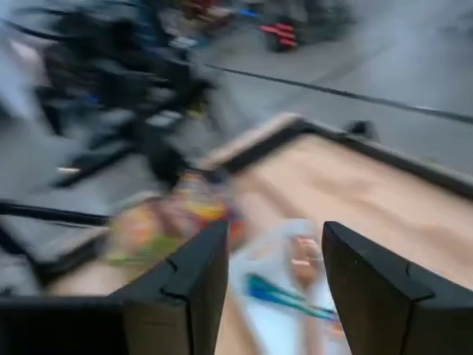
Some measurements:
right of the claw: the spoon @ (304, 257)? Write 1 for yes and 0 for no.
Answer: 1
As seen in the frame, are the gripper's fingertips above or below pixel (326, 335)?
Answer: Above
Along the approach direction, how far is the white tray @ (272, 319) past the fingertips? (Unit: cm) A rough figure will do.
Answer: Approximately 25cm
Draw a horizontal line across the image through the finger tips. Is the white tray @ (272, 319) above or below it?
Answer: Below
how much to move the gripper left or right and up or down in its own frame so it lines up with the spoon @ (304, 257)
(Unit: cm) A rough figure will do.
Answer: Right by 7cm / down by 22cm
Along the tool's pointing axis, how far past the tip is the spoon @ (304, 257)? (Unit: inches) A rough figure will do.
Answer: Approximately 12in
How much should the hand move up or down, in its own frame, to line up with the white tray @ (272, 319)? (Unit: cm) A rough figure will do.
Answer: Down by 28cm
